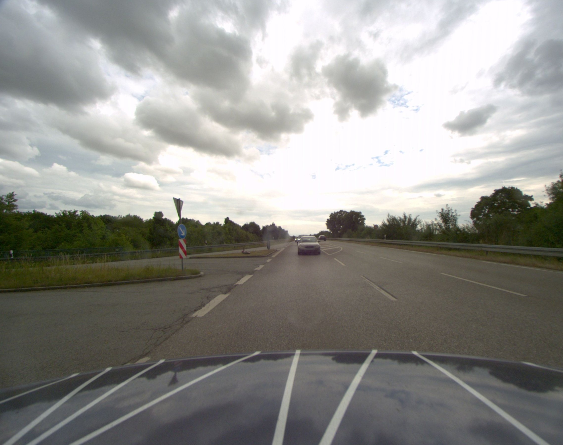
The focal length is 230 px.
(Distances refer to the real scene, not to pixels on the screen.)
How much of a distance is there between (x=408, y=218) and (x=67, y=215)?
63.5m

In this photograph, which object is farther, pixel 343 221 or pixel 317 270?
pixel 343 221

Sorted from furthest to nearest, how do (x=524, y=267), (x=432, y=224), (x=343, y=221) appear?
(x=343, y=221)
(x=432, y=224)
(x=524, y=267)

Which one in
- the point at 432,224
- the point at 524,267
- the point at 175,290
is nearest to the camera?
the point at 175,290

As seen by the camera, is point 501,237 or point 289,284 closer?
point 289,284

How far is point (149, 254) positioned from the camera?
73.3ft

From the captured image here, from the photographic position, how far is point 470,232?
1449 cm

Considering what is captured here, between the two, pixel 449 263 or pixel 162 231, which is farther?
pixel 162 231

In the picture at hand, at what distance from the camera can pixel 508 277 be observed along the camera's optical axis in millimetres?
6876

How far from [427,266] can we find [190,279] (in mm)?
10241

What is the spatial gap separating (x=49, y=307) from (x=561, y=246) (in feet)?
58.3

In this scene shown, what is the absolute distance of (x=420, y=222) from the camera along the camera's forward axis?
26614mm

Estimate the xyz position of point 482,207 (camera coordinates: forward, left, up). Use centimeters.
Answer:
(3557, -3370, 245)

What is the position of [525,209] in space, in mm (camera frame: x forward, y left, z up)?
(33407, -39055, 2061)

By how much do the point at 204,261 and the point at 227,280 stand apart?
7585 millimetres

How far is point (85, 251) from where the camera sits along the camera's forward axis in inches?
815

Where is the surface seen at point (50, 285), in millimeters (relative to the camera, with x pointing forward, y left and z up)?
(7826, 7427, -2080)

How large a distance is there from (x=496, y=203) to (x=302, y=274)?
139 ft

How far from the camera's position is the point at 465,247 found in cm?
1223

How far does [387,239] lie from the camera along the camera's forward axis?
1071 inches

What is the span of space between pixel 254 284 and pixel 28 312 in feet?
17.9

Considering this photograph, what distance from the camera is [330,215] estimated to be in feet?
246

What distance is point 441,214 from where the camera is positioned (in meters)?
17.4
